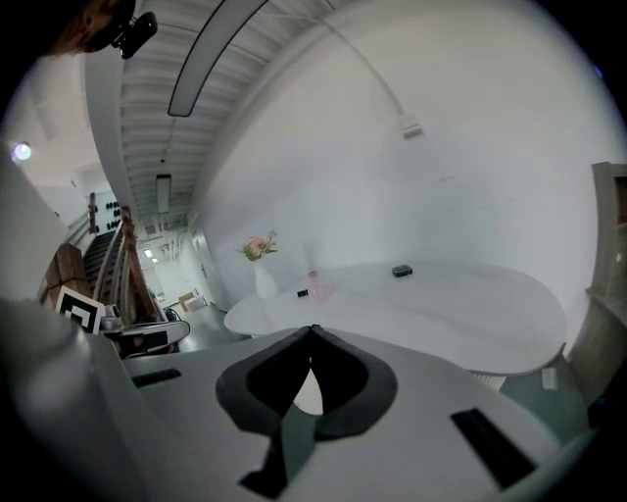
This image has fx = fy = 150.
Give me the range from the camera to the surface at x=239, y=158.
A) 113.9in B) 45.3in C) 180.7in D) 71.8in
B
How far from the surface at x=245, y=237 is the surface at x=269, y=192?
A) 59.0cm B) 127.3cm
A
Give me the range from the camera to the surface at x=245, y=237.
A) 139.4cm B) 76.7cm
A
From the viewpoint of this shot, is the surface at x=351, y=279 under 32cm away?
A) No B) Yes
A
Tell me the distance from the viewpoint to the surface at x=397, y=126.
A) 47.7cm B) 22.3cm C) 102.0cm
A
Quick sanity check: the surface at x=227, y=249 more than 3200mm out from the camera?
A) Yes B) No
B
